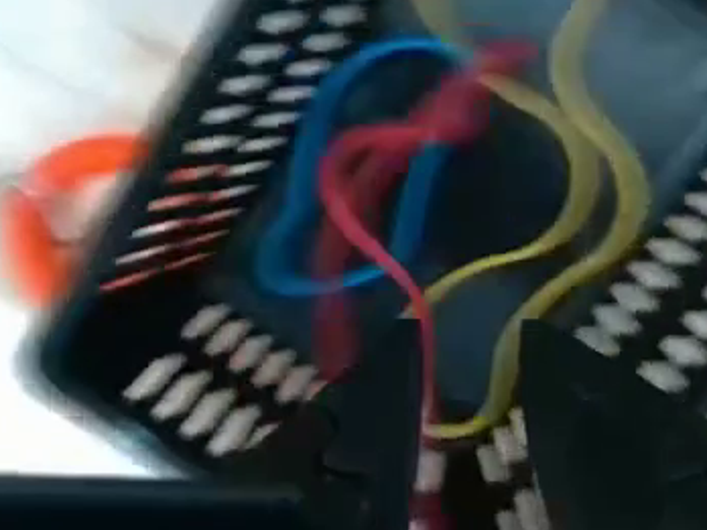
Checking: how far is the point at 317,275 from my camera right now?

approx. 0.174 metres

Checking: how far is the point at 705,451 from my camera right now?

approx. 0.060 metres

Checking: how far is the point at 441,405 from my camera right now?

approx. 0.179 metres

